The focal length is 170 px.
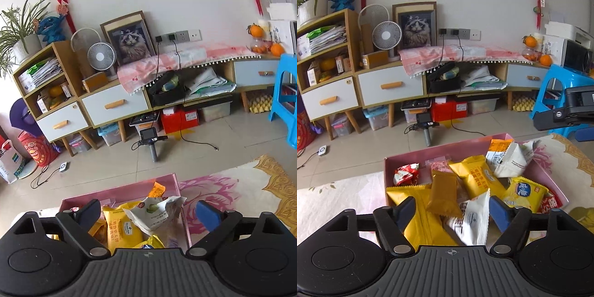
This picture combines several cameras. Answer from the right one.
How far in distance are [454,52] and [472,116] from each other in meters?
0.463

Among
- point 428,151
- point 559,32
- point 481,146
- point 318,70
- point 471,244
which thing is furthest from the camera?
point 559,32

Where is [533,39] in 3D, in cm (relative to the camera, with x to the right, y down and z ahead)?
(69.7, -90.8, 104.8)

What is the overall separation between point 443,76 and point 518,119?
2.034 feet

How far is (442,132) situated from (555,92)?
1046 millimetres

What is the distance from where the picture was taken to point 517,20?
100.7 cm

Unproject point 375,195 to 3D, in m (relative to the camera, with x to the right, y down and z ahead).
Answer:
(-0.128, 0.084, 0.284)

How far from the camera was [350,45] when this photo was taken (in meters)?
0.686

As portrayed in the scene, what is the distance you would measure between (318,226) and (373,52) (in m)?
0.982

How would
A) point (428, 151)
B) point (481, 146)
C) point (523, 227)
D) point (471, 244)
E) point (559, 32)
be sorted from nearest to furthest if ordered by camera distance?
point (523, 227), point (471, 244), point (428, 151), point (481, 146), point (559, 32)

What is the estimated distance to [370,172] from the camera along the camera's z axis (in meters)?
0.789

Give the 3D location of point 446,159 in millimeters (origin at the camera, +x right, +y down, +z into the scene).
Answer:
(2, 21, 310)

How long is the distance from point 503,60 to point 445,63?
1.276ft

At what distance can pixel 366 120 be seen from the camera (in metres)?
1.097

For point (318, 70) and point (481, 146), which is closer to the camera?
point (481, 146)

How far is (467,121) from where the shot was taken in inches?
44.00

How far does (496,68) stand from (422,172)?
3.497ft

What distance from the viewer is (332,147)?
37.21 inches

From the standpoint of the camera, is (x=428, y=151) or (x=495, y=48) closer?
(x=428, y=151)

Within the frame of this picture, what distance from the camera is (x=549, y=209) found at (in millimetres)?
208

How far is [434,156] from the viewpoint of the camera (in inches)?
12.62

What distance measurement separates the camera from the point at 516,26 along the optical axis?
1037 mm

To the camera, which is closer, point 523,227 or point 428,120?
point 523,227
